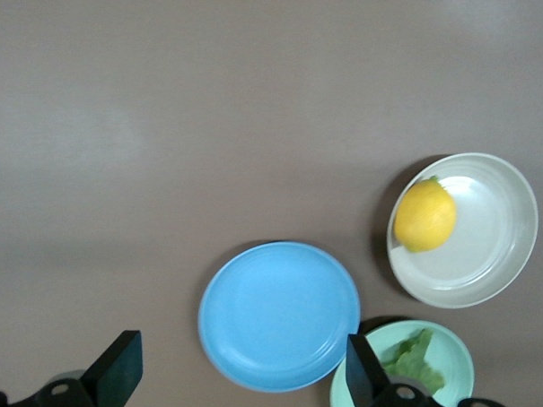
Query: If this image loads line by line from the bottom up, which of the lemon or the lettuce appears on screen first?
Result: the lettuce
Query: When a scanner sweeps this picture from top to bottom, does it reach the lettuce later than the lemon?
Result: yes
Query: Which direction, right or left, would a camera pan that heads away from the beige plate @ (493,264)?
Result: left
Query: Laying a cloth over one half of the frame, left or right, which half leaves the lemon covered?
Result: right
